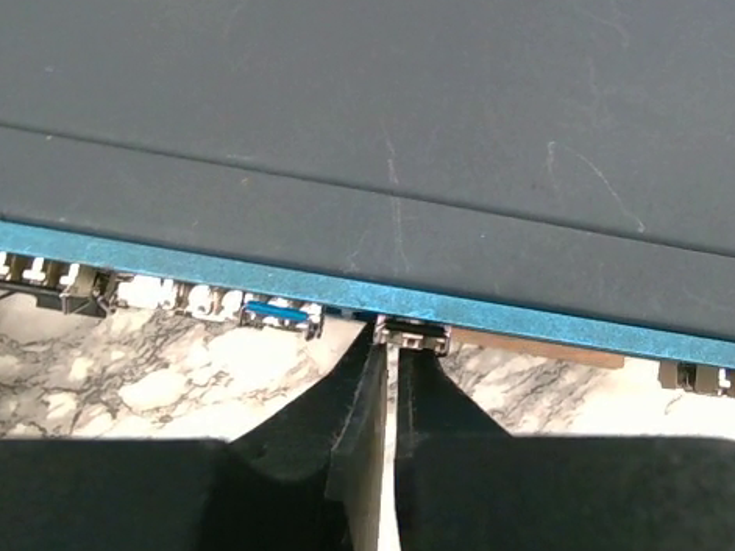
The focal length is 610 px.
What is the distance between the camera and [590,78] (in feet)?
0.364

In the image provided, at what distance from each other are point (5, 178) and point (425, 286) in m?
0.071

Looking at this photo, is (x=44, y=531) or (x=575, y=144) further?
(x=575, y=144)

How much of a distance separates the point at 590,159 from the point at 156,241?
7.7 cm

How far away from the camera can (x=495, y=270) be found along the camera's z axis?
0.105 m

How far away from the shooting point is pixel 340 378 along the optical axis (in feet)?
0.350

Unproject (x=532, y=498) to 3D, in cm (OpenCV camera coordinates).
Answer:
(0.9, 1.2, 3.2)

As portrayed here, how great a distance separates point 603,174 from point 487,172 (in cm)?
2.2

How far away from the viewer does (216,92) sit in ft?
0.352

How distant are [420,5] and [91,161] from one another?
6.4 cm

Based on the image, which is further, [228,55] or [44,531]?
[228,55]

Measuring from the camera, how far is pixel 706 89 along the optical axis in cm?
11.2

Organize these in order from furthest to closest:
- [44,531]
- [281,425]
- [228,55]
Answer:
[228,55]
[281,425]
[44,531]

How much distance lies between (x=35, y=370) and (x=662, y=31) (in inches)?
16.00

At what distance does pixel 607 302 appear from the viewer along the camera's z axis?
0.345ft

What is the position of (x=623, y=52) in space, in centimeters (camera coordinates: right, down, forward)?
(4.9, -4.3, 11.2)

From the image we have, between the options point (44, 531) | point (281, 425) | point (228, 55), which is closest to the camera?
point (44, 531)

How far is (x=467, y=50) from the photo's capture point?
0.110 metres

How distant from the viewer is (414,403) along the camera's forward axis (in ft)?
0.308

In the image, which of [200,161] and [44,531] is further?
[200,161]

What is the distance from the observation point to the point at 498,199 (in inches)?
4.22

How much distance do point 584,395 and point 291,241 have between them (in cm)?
34.6

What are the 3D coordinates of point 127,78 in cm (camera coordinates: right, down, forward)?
(-4.1, -3.4, 10.7)
